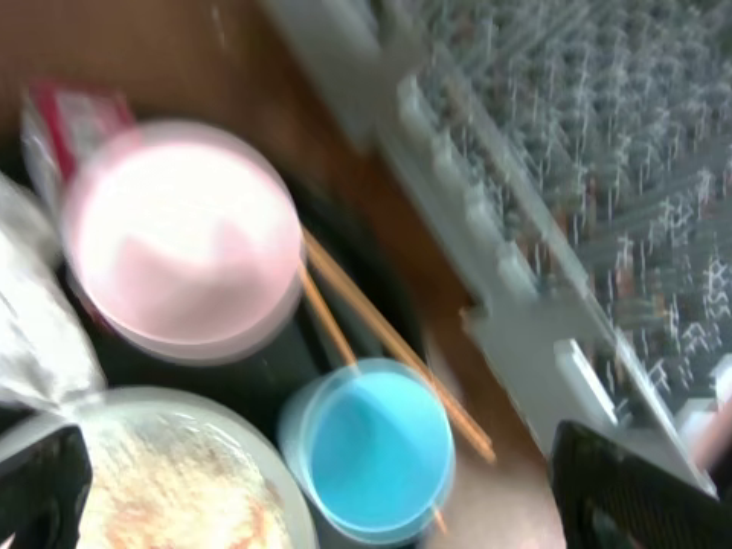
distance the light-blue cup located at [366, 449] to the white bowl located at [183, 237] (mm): 164
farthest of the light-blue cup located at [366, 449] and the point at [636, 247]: point at [636, 247]
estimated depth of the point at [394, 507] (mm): 236
